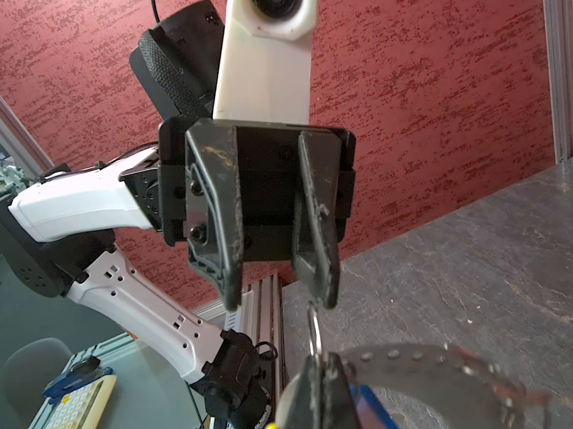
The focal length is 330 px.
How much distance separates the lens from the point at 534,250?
21.26 inches

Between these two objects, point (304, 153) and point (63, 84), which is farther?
point (63, 84)

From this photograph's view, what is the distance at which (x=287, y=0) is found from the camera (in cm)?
13.3

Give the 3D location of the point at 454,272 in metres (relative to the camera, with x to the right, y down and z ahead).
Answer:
(0.305, 0.098, 0.585)

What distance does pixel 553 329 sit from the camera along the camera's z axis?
439 millimetres

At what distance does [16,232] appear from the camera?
0.384 metres

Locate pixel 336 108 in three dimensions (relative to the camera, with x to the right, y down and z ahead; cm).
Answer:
(10.3, -20.2, 64.9)

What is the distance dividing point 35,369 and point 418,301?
1079 mm

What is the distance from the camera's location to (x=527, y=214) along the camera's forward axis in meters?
0.607

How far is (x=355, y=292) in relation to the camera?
2.165 ft

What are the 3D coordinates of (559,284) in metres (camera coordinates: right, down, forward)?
(0.418, 0.100, 0.478)

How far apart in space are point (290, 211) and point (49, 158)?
68.6cm

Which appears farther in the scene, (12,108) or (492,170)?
(492,170)

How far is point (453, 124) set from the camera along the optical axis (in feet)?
2.208

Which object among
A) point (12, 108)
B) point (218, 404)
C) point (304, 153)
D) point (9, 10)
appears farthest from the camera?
point (12, 108)

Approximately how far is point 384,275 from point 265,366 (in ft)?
0.895

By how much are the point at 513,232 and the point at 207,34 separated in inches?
24.50

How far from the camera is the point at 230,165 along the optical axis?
5.29 inches

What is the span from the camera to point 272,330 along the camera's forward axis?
26.97 inches

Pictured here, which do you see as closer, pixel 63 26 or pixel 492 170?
pixel 63 26

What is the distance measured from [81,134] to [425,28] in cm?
68.2

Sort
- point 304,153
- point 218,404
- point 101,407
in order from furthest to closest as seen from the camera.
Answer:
point 101,407 → point 218,404 → point 304,153

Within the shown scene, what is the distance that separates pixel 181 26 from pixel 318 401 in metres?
0.219
